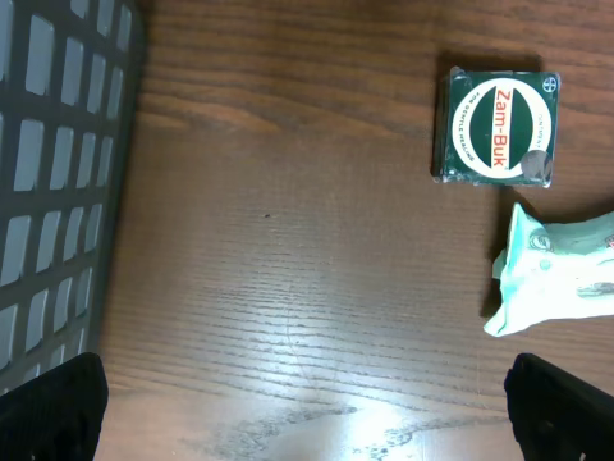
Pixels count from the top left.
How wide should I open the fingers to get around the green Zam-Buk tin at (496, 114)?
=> 64 millimeters
